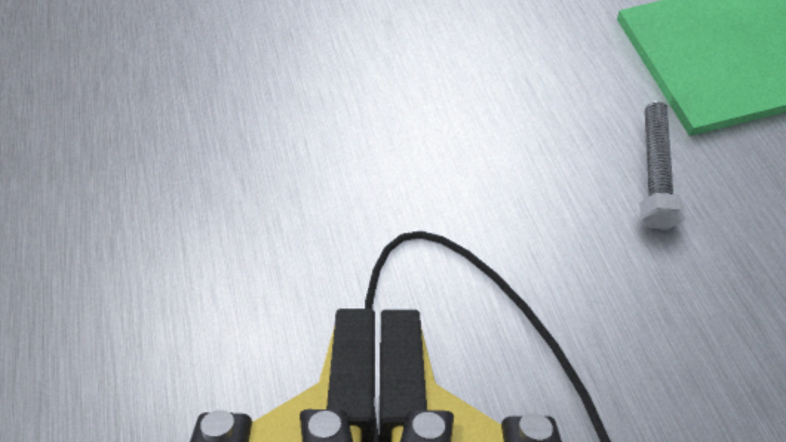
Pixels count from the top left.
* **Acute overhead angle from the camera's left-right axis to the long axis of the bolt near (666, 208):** 81 deg
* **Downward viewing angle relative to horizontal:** 59 deg
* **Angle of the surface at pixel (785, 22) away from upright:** 90 deg
